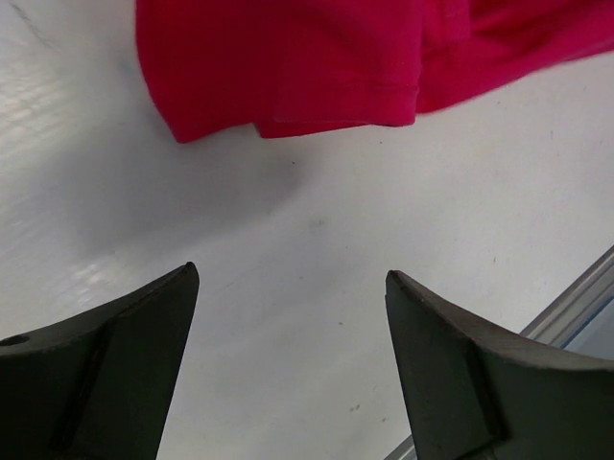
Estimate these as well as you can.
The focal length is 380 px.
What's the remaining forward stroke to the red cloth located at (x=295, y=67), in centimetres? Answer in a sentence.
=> Counting only the direction the gripper points, the red cloth located at (x=295, y=67) is ahead of the jaw tips by 5.1cm.
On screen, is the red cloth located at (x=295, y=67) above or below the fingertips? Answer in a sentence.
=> In the photo, the red cloth located at (x=295, y=67) is above the fingertips.
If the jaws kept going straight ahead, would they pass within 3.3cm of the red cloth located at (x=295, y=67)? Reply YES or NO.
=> NO
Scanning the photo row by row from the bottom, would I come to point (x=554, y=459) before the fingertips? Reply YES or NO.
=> YES.
